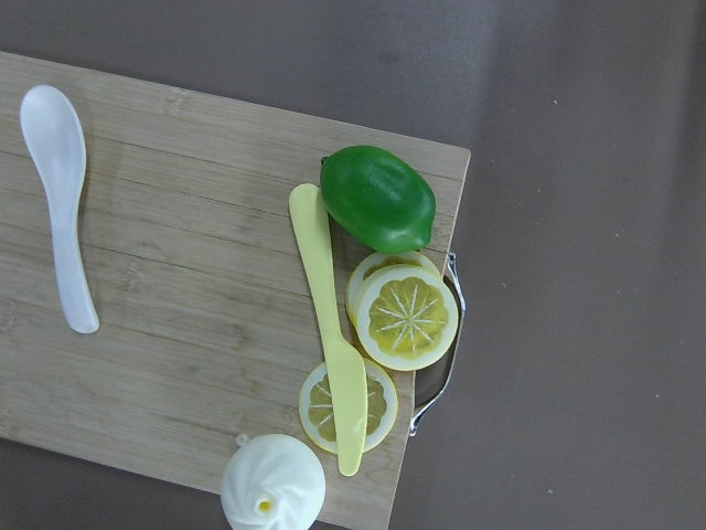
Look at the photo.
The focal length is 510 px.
What is the distance between the camera and the surface at x=142, y=179 in inches?
Answer: 12.5 in.
Please compute the straight-line distance between the surface at x=8, y=499 and the surface at x=353, y=393. (in inches)
Answer: 9.3 in.
What is the true 3D distance from the surface at x=142, y=179 to the surface at x=46, y=405 in inches?
Answer: 6.0 in.
Give me the depth of the surface at x=237, y=352. (in inches)
Answer: 12.2 in.
